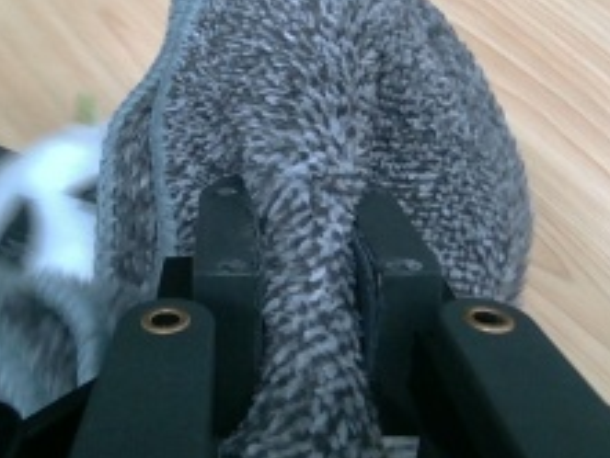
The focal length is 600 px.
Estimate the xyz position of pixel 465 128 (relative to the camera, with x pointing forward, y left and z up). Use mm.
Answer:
(124, -32, 21)

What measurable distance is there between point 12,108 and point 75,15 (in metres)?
0.061

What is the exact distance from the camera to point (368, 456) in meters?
0.075

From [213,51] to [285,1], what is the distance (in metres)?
0.019

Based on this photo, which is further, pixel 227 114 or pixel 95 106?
pixel 95 106

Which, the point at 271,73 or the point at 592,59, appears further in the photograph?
the point at 592,59

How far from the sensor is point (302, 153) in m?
0.090

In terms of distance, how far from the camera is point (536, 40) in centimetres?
29.9

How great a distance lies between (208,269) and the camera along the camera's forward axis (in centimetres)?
7.5

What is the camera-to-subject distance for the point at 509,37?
29.9cm

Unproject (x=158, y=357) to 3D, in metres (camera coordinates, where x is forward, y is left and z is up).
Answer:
(0.063, 0.016, -0.014)

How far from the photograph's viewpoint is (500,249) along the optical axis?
120 millimetres

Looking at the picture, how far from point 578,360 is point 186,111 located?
204 millimetres

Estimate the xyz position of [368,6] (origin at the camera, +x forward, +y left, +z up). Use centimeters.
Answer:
(11.5, -1.2, 4.3)

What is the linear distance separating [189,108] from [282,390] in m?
0.045

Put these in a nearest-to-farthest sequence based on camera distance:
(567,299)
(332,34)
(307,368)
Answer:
(307,368) → (332,34) → (567,299)

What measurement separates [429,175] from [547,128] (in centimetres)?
19.2

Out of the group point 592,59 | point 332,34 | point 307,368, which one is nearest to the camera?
point 307,368

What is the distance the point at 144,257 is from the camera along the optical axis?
0.092m

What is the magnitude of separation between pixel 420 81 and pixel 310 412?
0.071 meters

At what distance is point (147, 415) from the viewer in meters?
0.056

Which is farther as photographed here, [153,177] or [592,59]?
[592,59]

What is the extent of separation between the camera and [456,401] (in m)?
0.067
